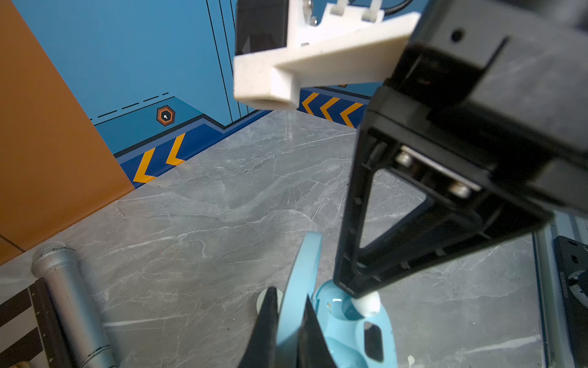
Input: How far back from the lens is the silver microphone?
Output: 308 mm.
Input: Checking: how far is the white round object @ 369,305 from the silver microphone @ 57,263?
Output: 439 mm.
